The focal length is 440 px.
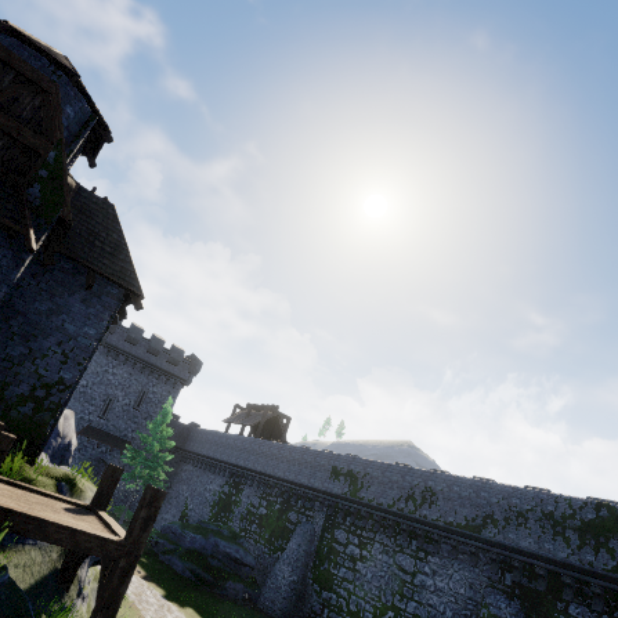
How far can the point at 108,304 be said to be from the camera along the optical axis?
1376 centimetres

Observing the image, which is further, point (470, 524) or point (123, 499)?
point (123, 499)

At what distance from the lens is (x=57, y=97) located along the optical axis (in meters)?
10.8

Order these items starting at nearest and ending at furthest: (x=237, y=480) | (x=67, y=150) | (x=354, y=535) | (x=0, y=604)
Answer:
(x=0, y=604) < (x=67, y=150) < (x=354, y=535) < (x=237, y=480)

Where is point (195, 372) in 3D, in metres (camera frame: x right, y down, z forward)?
(-12.90, 7.06, 48.60)

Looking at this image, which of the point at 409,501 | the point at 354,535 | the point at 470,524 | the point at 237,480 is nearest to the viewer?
the point at 470,524

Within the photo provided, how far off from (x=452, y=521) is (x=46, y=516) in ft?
67.5

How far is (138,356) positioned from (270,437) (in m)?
16.0

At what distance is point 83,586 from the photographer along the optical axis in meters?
11.7

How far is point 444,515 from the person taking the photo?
2361cm

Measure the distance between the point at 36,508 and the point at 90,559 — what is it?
158 inches

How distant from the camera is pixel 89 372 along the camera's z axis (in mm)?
42150

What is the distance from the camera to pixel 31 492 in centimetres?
956

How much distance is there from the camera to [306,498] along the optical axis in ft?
105

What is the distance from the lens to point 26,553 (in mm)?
9393

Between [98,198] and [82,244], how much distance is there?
2839 mm

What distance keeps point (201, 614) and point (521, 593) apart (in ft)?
47.6

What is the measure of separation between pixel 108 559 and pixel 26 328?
7.49m

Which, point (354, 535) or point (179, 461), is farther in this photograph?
point (179, 461)

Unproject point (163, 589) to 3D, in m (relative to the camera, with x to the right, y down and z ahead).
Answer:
(-7.78, 14.78, 23.19)

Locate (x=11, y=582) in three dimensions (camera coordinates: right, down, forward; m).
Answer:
(-5.10, 4.67, 7.22)

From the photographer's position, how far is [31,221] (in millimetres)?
9524

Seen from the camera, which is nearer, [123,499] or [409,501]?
[409,501]
